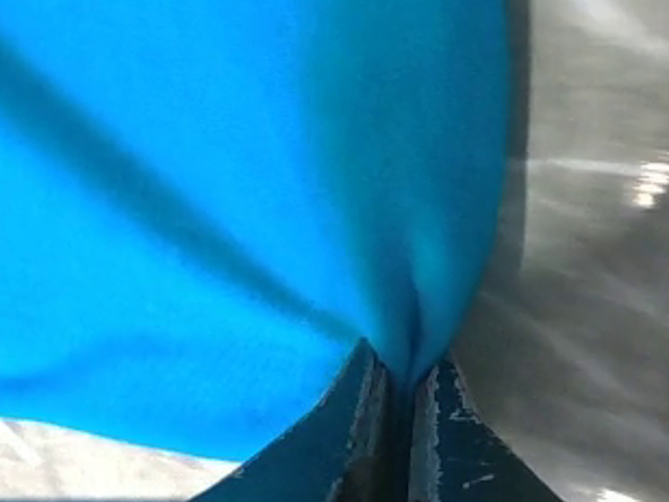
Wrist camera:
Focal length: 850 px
If you measured straight from the point at (x=187, y=474) to the point at (x=298, y=198) with a ruler, what would you get in m? Roughly is fine. Tell me briefly.
About 0.08 m, straight-line.
Is the point at (x=581, y=22) further away from the camera than the point at (x=226, y=405)? Answer yes or no.
No.
Distance of the point at (x=298, y=198) from the lens in m? Roughly is fine. Tell me briefly.
Maybe 0.16 m.
How much distance separates the camera from the point at (x=187, y=474) in m? Roughly is fine. Tell me briefly.
Around 0.19 m.
What depth does the camera see the point at (x=42, y=44) at in m? Roughly is fine. Tell me briefly.
Looks like 0.18 m.
0.3 m: is the point at (x=520, y=346) farther than that from the camera? Answer yes or no.
No.
Estimate the camera's range to the point at (x=172, y=83). [m] Roughly is fine. Tell me briefly.
Depth: 0.17 m.
